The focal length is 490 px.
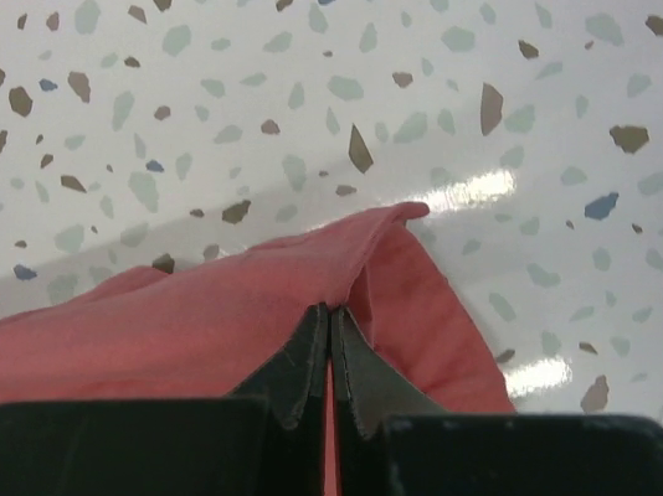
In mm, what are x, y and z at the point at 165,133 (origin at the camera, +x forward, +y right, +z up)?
(288, -97, 67)

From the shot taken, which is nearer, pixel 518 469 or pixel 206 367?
pixel 518 469

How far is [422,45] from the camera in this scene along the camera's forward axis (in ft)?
0.884

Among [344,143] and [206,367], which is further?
[344,143]

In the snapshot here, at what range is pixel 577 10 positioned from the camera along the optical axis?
0.259 m

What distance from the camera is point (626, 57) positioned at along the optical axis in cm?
25.7

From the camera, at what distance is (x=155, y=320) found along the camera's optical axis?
22.2 cm

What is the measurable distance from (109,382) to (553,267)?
235 mm

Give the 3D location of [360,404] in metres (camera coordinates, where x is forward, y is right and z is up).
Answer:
(0.075, 0.005, -0.024)

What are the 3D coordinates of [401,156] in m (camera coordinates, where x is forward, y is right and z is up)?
(0.273, 0.039, 0.051)

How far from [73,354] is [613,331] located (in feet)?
0.921

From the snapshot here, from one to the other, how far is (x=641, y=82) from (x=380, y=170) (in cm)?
14.4

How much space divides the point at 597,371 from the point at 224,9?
0.959 feet

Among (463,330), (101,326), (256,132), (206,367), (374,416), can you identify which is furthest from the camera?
(256,132)

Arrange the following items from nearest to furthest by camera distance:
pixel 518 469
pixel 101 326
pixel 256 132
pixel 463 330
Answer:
1. pixel 518 469
2. pixel 101 326
3. pixel 463 330
4. pixel 256 132

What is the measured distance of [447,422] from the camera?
3.3 centimetres

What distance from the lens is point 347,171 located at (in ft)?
0.907

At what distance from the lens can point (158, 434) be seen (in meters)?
0.032

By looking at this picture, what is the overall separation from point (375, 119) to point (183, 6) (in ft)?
0.428

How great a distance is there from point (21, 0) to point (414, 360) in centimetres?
31.5

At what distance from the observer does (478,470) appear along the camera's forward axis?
0.031 metres

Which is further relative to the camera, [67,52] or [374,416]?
[67,52]

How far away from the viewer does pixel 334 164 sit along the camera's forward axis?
0.277 meters
